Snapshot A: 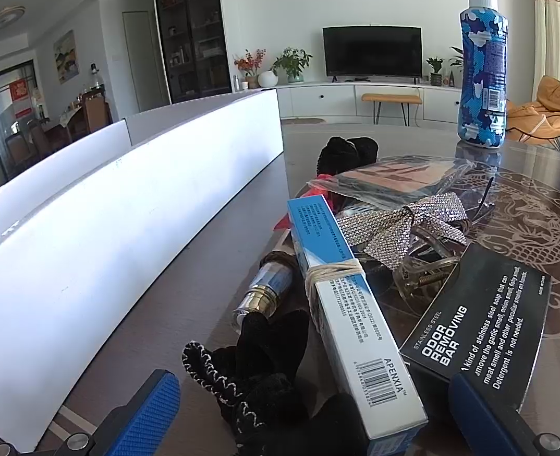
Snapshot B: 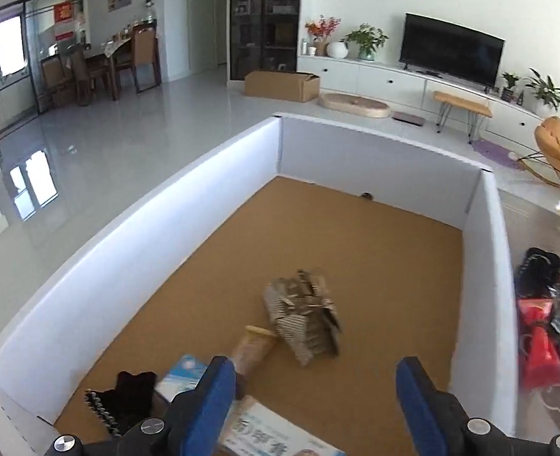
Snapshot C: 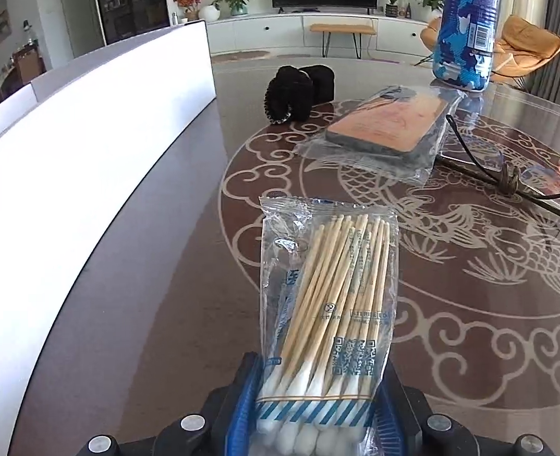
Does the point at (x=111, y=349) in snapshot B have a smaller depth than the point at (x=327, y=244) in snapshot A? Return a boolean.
false
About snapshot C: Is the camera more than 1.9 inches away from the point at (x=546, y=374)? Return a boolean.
true
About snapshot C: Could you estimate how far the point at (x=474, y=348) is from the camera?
around 4.7 inches
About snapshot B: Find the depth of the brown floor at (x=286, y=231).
around 15.0 inches
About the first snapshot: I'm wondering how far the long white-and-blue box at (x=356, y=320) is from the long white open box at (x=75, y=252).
around 6.3 inches
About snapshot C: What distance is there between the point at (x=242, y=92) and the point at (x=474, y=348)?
around 14.3 inches
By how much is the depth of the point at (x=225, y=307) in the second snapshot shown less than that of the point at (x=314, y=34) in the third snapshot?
81.6 inches
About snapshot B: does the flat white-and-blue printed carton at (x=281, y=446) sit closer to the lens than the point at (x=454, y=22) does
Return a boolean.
true
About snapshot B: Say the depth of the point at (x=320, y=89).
around 111.6 inches
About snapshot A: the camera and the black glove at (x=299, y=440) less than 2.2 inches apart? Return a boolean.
false
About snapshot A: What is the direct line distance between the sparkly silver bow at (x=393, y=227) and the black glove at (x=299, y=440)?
around 4.8 inches
